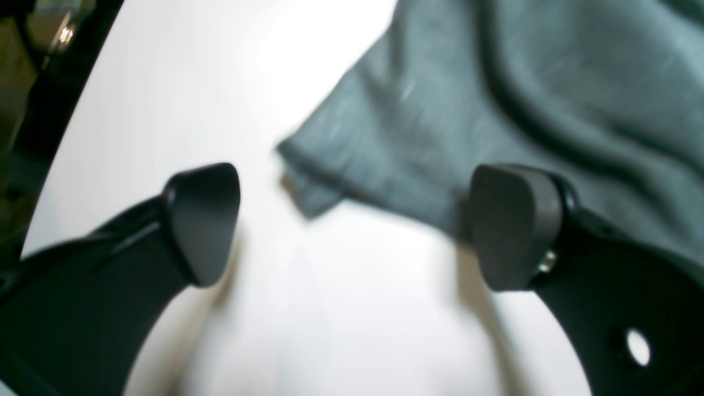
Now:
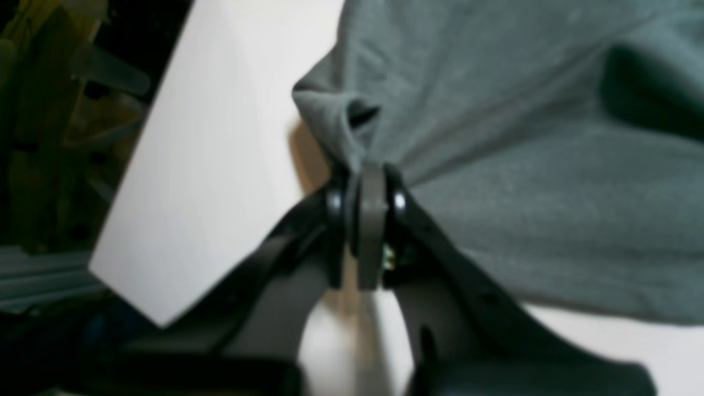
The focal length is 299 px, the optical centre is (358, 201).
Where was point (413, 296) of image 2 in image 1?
on the gripper
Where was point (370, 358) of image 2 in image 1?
out of view
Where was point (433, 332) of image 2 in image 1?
on the gripper
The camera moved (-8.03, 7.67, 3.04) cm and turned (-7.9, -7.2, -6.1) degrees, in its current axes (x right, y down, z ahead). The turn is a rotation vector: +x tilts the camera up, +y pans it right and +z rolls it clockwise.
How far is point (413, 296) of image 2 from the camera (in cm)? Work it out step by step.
Same point in image 1: it moves with the camera, so can't triangulate
Depth by eye ~ 8.5 cm
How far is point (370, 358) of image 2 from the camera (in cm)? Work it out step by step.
Same point in image 1: out of view, so can't triangulate
Depth by eye ~ 13.1 cm
